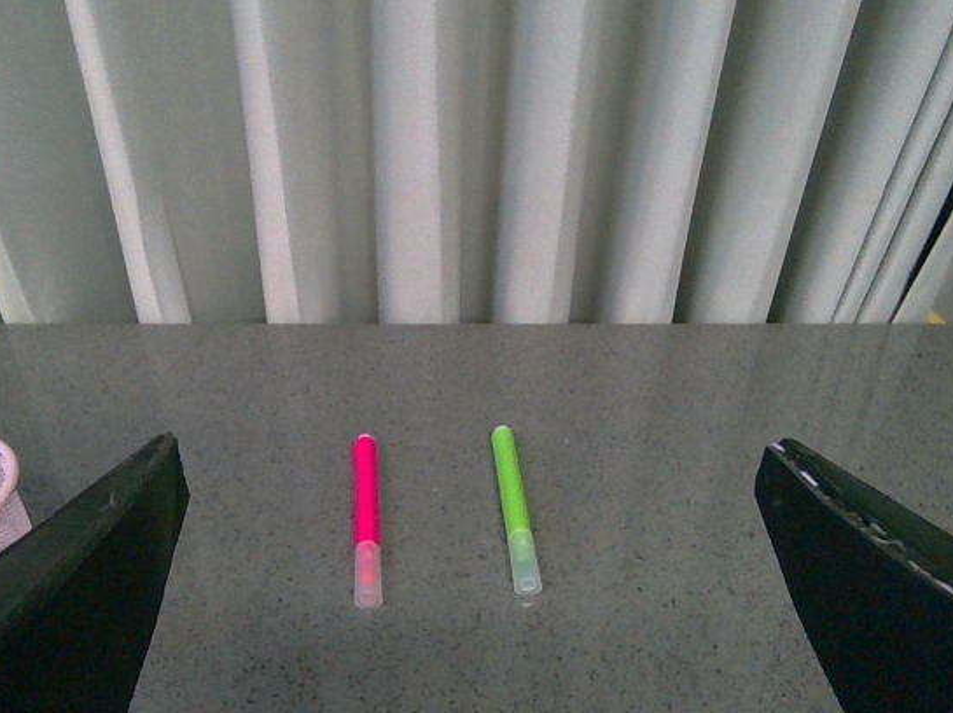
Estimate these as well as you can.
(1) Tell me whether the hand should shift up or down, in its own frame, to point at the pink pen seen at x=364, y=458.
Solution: It's down in the gripper's frame.
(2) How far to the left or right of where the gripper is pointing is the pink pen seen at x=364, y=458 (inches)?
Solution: Probably 1.4 inches left.
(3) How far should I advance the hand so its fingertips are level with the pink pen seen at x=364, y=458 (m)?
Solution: The pink pen seen at x=364, y=458: 0.284 meters.
